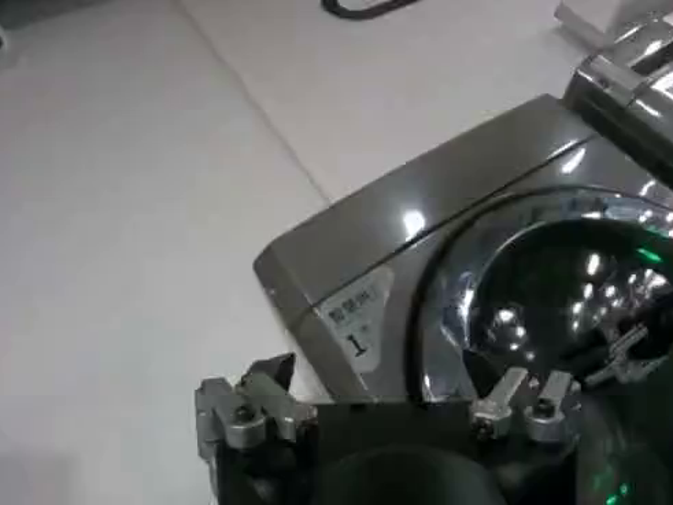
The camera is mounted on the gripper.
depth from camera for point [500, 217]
2.2 ft.
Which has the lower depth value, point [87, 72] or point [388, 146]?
Point [388, 146].
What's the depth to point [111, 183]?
6.4 ft.
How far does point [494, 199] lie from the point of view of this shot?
2.4 ft.
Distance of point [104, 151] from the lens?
6.7 ft.
